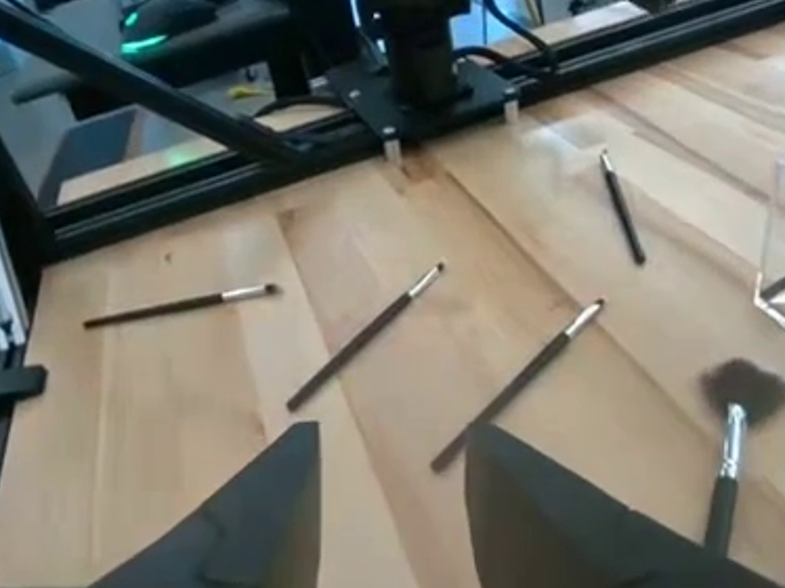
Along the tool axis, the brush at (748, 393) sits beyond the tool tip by 6.9 inches.
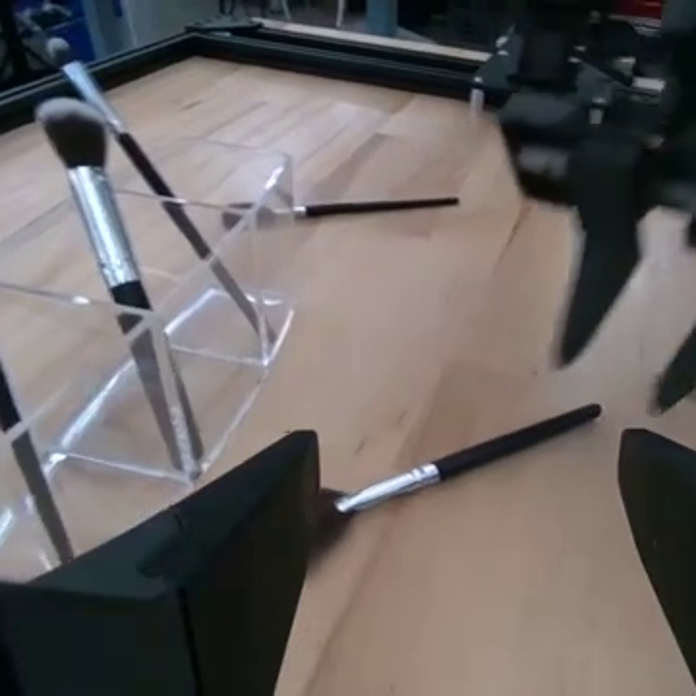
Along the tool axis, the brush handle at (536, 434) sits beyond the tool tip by 5.3 inches.
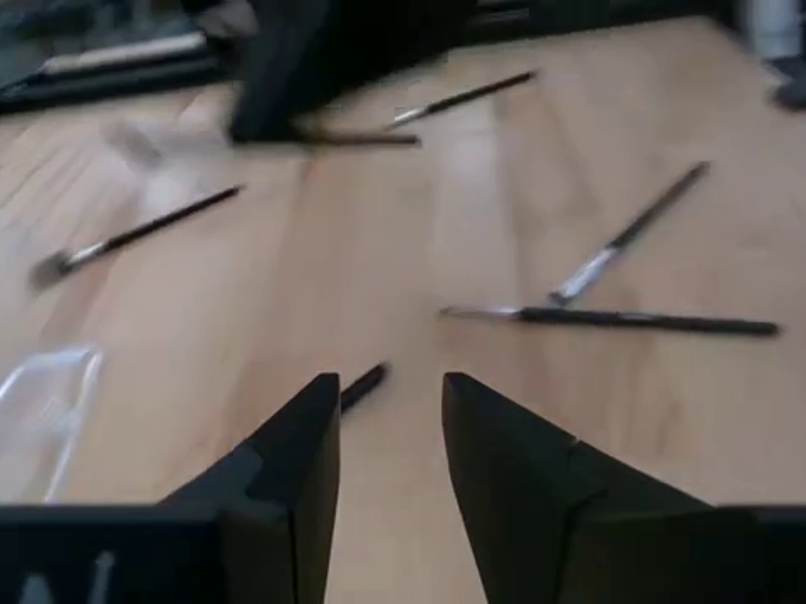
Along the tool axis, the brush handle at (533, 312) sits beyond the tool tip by 5.6 inches.
